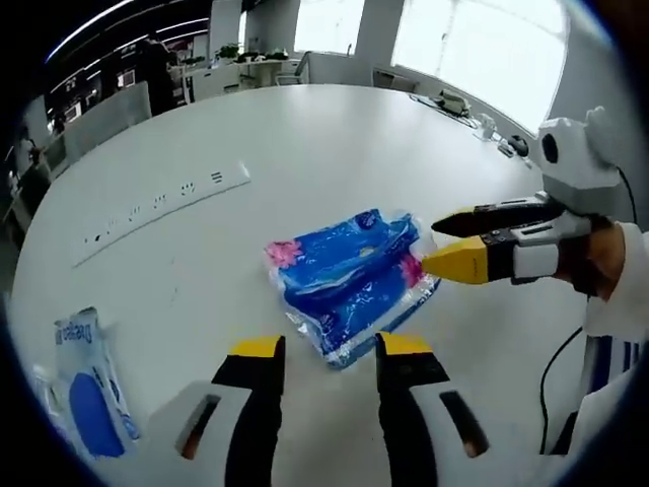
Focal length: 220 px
**Question:** From this vantage point, how far off is the spot at pixel <265, 332>?
(A) 141 mm
(B) 99 mm
(C) 49 mm
(D) 70 mm
**Answer:** (A) 141 mm

**Question:** is the spot at pixel <267, 254> behind the spot at pixel <202, 96> depth-wise
(A) Yes
(B) No
**Answer:** (B) No

**Question:** Camera distance of the spot at pixel <231, 305>?
(A) 103 mm
(B) 148 mm
**Answer:** (B) 148 mm

**Question:** Which lies at the greater depth: the spot at pixel <336, 255> or the spot at pixel <295, 367>?
(A) the spot at pixel <295, 367>
(B) the spot at pixel <336, 255>
**Answer:** (B) the spot at pixel <336, 255>

**Question:** What's the depth of the spot at pixel <176, 350> in this frame?
(A) 170 mm
(B) 115 mm
(C) 52 mm
(D) 77 mm
**Answer:** (B) 115 mm

**Question:** What's the length of the vector from the spot at pixel <267, 254> to the spot at pixel <202, 96>?
(A) 7020 mm
(B) 4488 mm
(C) 2870 mm
(D) 1835 mm
**Answer:** (C) 2870 mm

